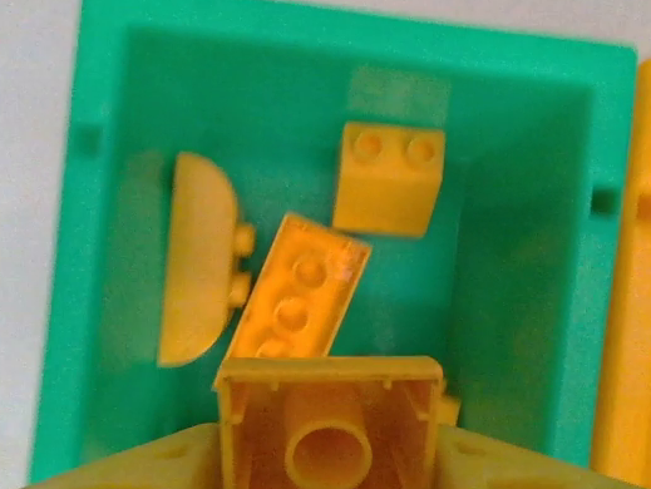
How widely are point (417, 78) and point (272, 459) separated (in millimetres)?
88

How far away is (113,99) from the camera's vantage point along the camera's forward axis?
10.2 centimetres

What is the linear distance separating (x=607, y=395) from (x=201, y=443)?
0.284 ft

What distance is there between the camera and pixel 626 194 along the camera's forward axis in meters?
0.109

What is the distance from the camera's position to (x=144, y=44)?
0.357 feet

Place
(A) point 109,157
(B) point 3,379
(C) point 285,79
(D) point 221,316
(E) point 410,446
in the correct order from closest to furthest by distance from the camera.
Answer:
1. (E) point 410,446
2. (A) point 109,157
3. (C) point 285,79
4. (D) point 221,316
5. (B) point 3,379

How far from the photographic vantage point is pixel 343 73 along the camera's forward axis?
11.7 centimetres

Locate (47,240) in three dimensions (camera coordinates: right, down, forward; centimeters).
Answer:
(-10.1, -0.2, 17.5)

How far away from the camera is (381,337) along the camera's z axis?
0.179 m

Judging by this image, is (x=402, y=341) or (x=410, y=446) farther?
(x=402, y=341)

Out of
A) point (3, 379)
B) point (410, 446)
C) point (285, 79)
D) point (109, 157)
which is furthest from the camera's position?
point (3, 379)

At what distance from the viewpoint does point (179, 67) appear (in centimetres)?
12.1

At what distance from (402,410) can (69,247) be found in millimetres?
74

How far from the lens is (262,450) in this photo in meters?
0.086

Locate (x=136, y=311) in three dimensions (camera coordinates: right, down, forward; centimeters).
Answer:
(-5.0, 1.8, 12.7)

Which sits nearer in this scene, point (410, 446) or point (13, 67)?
point (410, 446)

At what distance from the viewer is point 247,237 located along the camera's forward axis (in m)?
0.151

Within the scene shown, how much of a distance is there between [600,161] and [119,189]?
0.106 meters

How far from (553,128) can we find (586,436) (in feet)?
0.238

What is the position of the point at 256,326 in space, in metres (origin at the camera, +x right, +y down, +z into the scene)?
(-0.023, 0.027, 0.160)

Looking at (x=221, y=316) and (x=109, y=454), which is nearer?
(x=109, y=454)

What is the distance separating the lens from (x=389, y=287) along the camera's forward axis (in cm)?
18.0

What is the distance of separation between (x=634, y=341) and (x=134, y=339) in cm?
11.9
